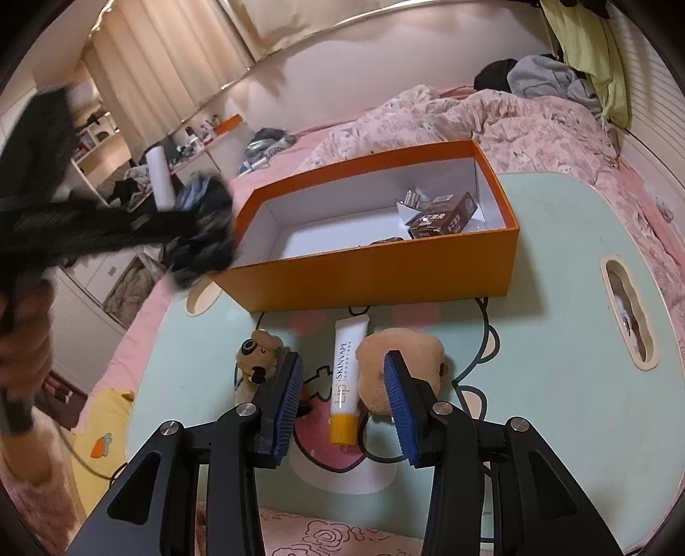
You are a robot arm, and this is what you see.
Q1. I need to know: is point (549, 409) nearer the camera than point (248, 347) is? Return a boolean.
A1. True

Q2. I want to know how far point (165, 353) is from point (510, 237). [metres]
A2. 0.383 m.

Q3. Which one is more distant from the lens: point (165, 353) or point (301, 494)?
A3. Point (165, 353).

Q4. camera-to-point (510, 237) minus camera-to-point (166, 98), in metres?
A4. -1.048 m.

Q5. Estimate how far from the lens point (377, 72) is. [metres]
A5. 0.988 m.

